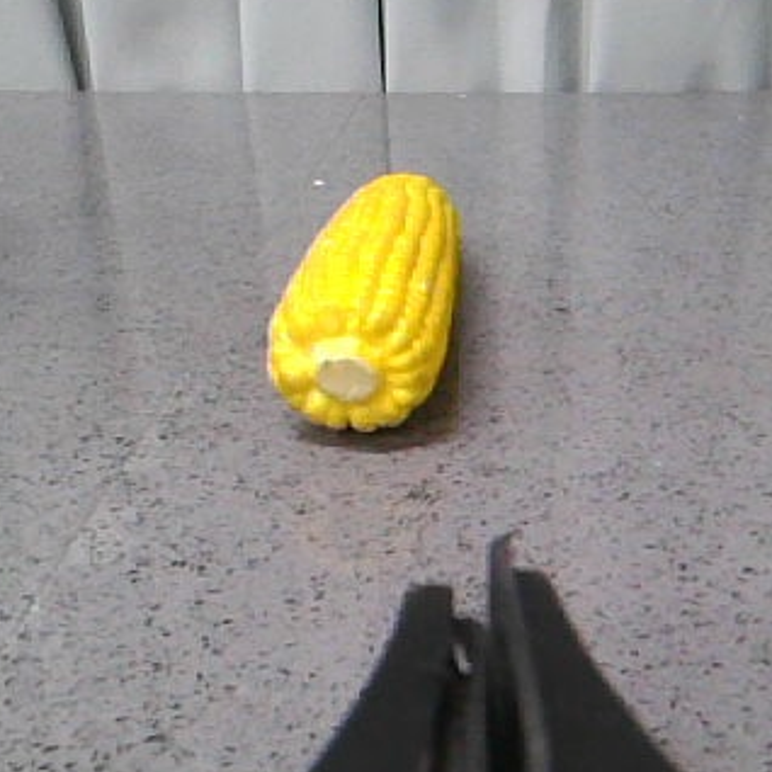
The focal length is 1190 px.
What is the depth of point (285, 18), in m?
0.75
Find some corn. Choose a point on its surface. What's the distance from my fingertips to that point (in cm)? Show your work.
Where the fingertips would meet: at (489, 671), depth ≈ 11.7 cm
Corn: at (365, 299), depth ≈ 32.9 cm
Forward = object depth − fingertip depth = 32.9 − 11.7 = 21.2 cm
Right of the fingertips ≈ -2.9 cm
Down from the fingertips ≈ -4.4 cm
Straight-line distance = √(forward² + right² + down²) = √(21.2² + (-2.9)² + (-4.4)²) = 21.8 cm
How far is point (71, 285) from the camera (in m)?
0.46
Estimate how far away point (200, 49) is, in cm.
76.9
